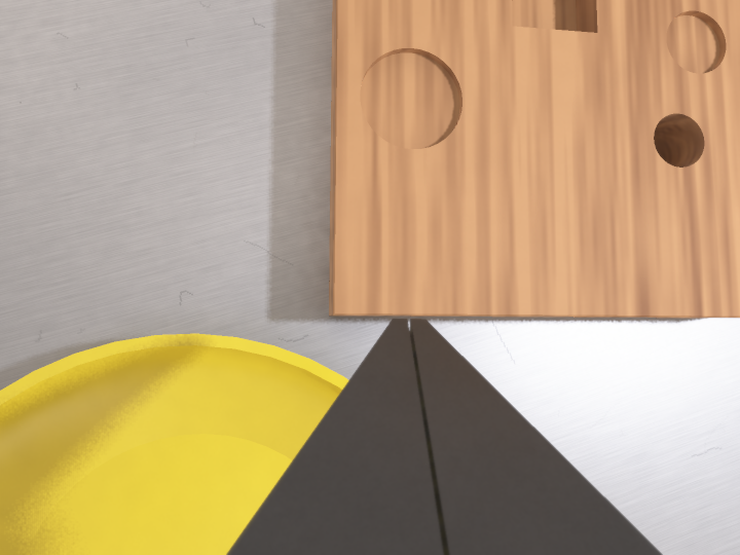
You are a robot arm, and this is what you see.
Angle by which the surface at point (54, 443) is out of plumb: 60 degrees
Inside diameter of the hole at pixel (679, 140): 2.2cm
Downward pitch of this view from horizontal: 81 degrees
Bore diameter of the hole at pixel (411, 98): 3.9cm
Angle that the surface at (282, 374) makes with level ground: 43 degrees
